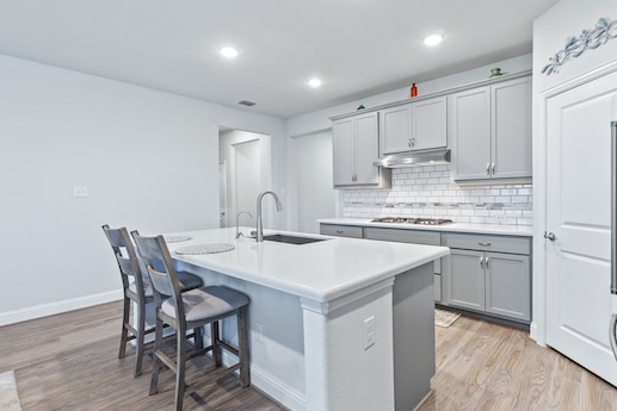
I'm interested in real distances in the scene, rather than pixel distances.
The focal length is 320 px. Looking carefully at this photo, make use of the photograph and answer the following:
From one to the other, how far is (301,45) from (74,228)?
3042 mm

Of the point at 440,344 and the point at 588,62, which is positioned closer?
the point at 588,62

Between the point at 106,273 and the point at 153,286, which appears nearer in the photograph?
the point at 153,286

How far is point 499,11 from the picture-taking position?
227 centimetres

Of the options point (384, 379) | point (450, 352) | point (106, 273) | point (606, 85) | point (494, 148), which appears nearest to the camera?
point (384, 379)

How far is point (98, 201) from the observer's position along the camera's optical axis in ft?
12.1

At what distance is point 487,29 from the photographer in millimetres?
2535

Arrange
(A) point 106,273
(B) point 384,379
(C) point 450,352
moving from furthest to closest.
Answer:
(A) point 106,273 > (C) point 450,352 > (B) point 384,379

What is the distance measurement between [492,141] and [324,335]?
272cm

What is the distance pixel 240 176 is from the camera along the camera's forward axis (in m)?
6.32

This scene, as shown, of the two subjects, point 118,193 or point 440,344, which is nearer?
point 440,344

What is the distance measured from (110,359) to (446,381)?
7.89 feet

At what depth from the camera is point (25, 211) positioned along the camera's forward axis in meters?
3.30

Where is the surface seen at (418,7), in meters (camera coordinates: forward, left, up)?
(2.24, -0.80, 1.44)

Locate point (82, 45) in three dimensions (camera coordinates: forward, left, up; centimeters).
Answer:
(287, 199, 142)

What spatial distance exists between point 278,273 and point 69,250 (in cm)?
322

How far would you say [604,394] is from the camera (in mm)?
1864

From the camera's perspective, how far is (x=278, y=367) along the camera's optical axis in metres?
1.94

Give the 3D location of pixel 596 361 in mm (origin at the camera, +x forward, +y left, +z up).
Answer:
(2023, -1841, -995)

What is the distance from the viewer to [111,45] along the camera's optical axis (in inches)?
113

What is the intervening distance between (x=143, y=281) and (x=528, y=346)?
9.43ft

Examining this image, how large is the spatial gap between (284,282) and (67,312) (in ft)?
11.1

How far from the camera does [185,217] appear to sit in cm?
441
